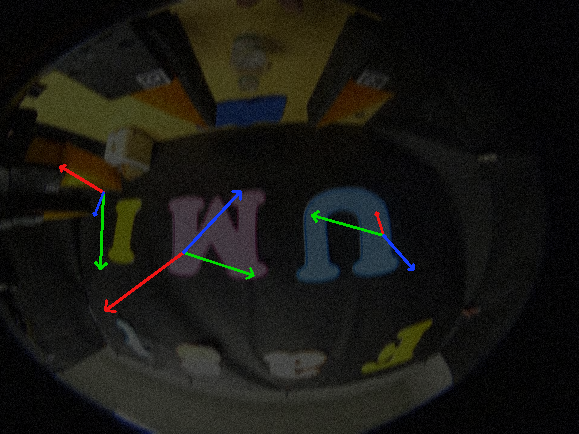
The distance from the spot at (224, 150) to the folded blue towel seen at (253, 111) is 18.4 centimeters.
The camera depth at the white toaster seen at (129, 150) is 46.5 centimeters.
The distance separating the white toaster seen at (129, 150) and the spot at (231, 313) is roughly 73.0 centimeters.
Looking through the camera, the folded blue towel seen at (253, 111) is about 54.1 centimeters away.
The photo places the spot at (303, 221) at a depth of 56.1 centimeters.
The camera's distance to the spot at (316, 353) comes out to 52.8 centimeters.
